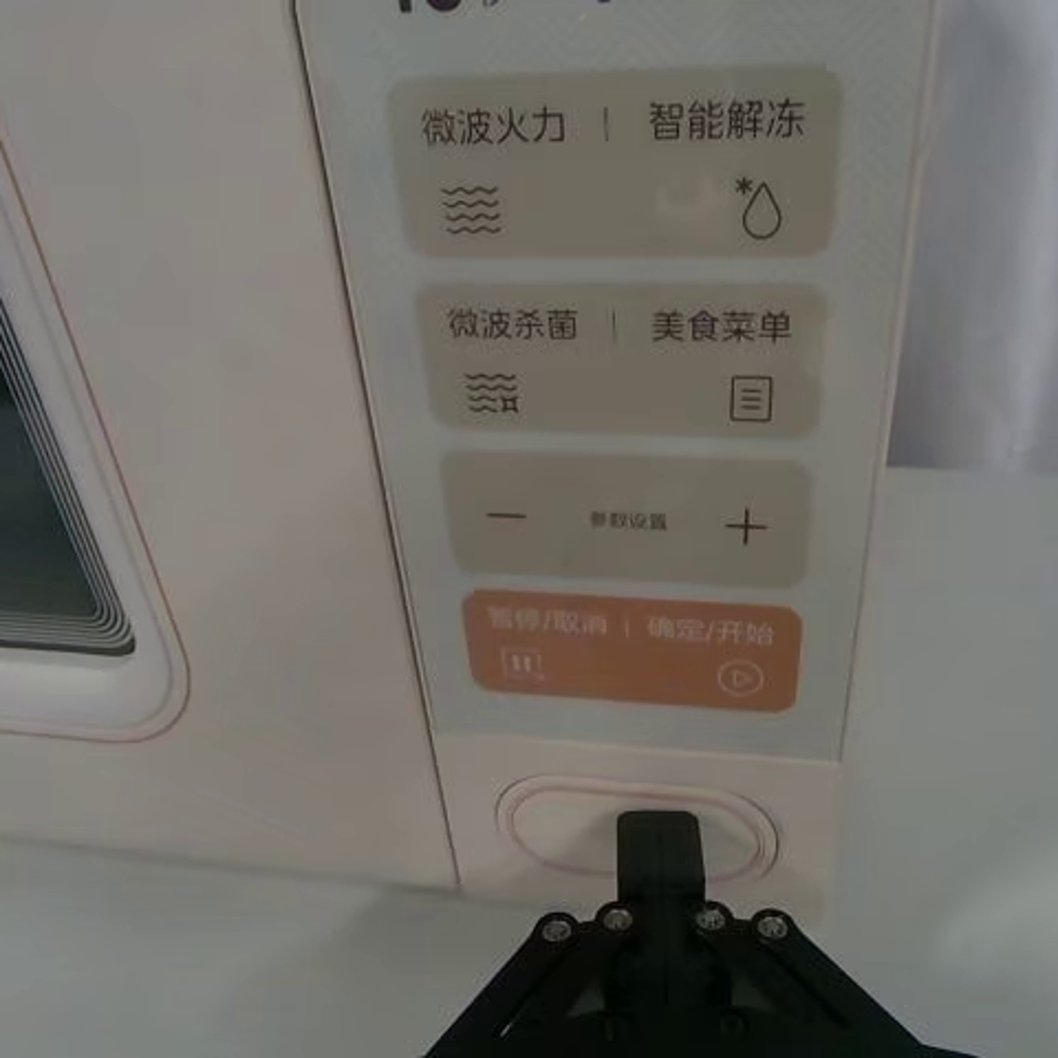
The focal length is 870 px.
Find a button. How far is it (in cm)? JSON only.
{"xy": [530, 512], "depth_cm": 14.1}
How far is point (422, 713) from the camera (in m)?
0.170
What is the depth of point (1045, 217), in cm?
41.5
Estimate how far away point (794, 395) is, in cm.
12.5
